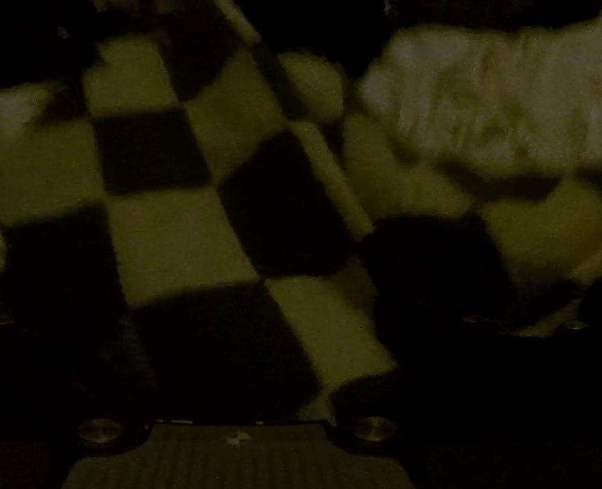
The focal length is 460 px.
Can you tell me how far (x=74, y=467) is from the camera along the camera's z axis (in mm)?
51

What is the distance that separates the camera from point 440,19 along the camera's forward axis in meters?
0.693

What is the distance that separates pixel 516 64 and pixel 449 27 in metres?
0.152

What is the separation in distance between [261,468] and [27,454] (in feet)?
0.102

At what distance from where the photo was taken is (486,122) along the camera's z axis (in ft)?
1.739

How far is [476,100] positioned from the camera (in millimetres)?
559

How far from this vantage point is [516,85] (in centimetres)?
54.3

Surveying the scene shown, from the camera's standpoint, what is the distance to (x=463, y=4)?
2.240ft

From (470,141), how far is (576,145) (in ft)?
0.427

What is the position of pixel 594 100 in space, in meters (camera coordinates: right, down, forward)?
(0.379, -0.165, 0.489)

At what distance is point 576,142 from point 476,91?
0.549 ft

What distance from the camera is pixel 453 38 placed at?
647 mm

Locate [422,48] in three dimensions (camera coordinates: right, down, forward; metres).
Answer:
(0.183, -0.277, 0.623)

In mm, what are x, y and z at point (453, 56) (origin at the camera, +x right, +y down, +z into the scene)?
(227, -261, 611)

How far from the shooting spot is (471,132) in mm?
527

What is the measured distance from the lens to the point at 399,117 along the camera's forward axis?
21.78 inches

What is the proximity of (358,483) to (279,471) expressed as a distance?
10mm
